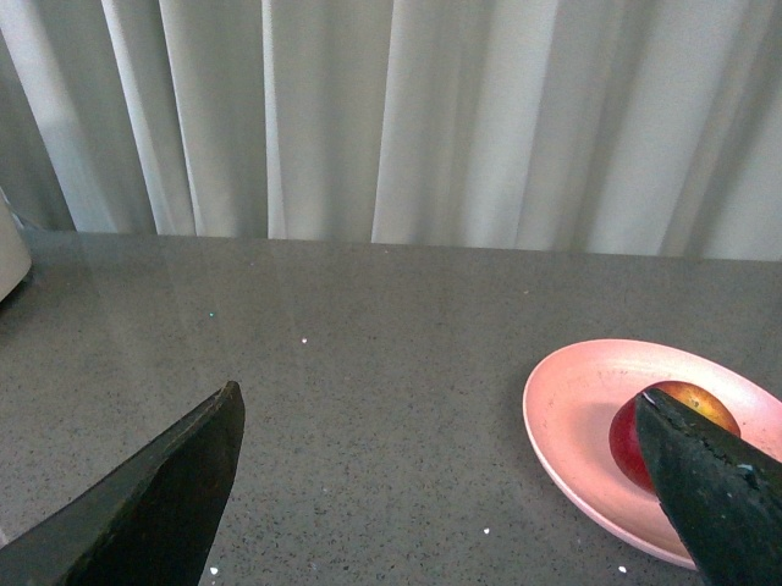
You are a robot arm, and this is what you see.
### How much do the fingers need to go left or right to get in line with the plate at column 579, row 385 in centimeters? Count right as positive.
17.0

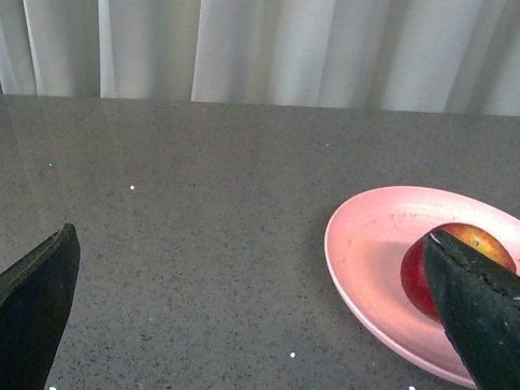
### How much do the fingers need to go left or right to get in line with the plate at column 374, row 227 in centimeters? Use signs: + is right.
17.0

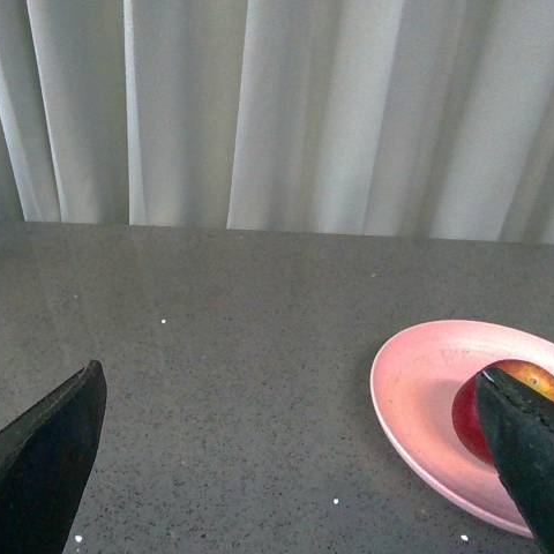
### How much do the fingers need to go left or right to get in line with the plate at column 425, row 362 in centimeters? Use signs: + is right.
17.3

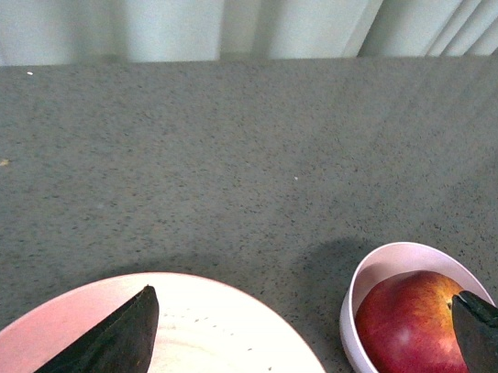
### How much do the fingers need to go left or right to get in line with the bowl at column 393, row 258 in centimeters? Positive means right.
8.6

